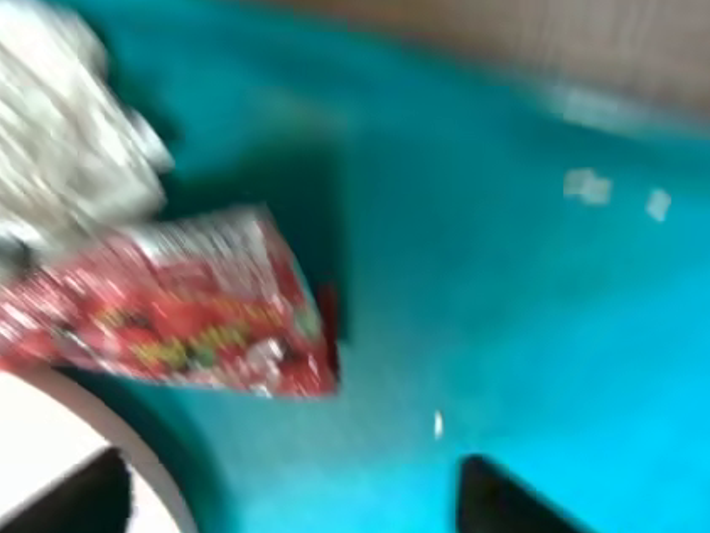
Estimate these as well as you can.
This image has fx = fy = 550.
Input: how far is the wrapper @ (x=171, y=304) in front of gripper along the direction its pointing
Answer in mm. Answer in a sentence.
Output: Measured along the approach axis, the fingertips are short of the wrapper @ (x=171, y=304) by 55 millimetres.
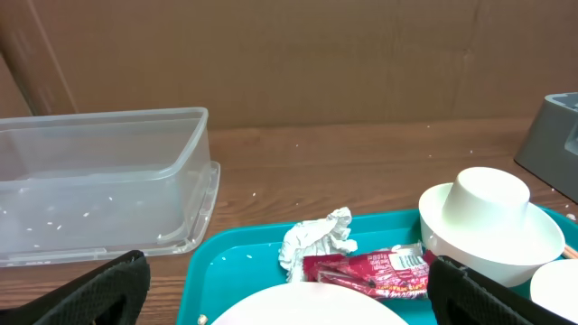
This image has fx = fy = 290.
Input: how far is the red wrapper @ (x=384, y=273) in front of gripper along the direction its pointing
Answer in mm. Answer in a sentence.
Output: Measured along the approach axis, the fingertips are short of the red wrapper @ (x=384, y=273) by 126 millimetres.
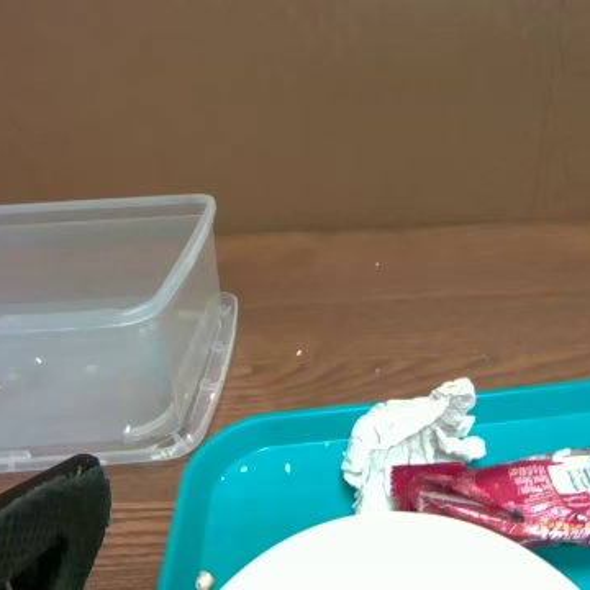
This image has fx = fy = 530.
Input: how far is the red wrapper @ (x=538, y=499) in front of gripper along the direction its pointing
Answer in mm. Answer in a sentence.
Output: Measured along the approach axis, the fingertips are short of the red wrapper @ (x=538, y=499) by 129 millimetres.
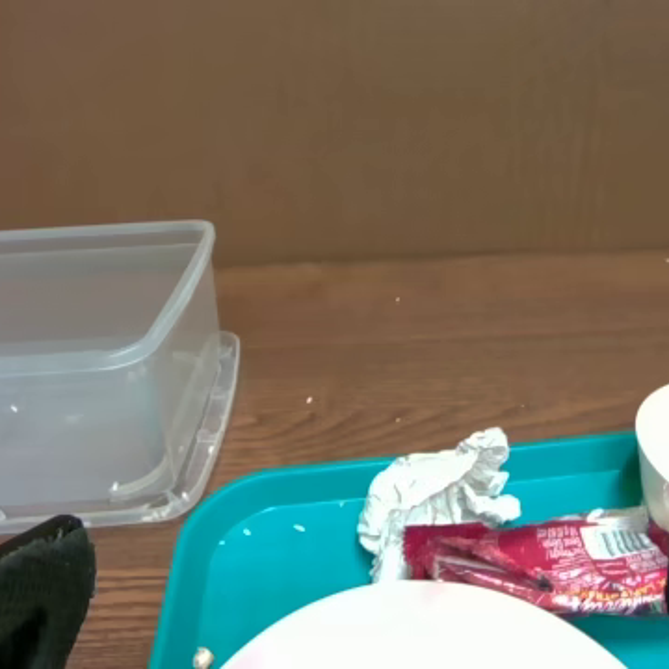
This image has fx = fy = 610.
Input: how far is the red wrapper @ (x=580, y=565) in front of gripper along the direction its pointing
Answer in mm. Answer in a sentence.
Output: Measured along the approach axis, the fingertips are short of the red wrapper @ (x=580, y=565) by 129 millimetres.
